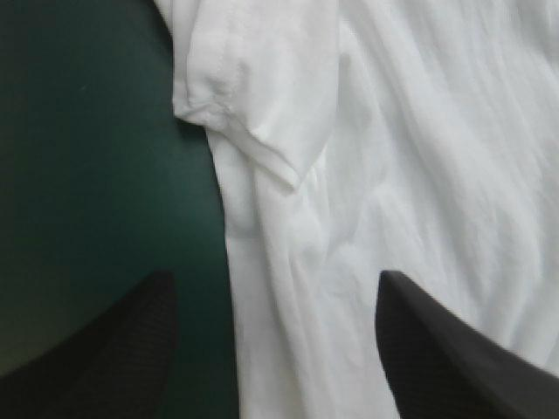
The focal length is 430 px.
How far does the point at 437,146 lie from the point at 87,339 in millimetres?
176

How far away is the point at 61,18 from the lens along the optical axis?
198 millimetres

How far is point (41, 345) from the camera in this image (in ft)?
0.563

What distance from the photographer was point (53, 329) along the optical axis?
6.80 inches

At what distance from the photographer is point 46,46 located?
19.4 centimetres

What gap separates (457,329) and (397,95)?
0.476 feet

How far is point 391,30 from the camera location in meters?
0.215

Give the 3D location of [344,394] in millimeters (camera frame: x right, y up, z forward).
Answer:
(29, -87, 183)

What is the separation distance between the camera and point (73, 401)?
0.063 m

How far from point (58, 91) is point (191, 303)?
0.110 meters

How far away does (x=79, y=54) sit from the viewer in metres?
0.195

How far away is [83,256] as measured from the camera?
179 millimetres

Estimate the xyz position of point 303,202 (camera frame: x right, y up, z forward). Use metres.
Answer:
(0.012, -0.006, 0.193)

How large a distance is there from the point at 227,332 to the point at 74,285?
2.56 inches
